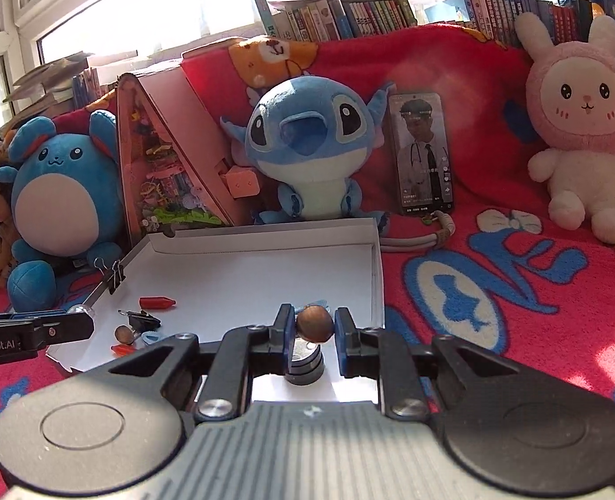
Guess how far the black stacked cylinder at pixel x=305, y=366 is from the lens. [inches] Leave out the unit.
8.6
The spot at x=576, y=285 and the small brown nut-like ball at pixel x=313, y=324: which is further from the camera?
spot at x=576, y=285
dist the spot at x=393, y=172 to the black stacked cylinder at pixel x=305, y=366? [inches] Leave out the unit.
11.2
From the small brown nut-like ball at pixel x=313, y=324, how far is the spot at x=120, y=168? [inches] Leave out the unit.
14.1
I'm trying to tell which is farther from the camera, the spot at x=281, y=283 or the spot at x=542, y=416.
spot at x=281, y=283
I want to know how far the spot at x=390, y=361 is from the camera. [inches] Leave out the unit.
3.1
